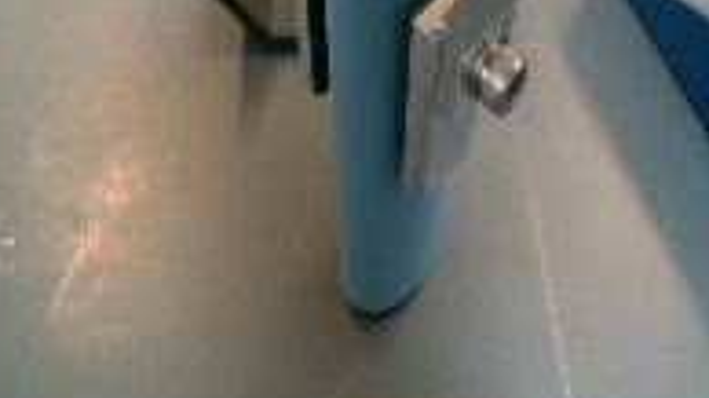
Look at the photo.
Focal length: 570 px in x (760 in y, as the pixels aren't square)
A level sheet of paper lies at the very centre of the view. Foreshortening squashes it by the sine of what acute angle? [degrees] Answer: Approximately 55°.
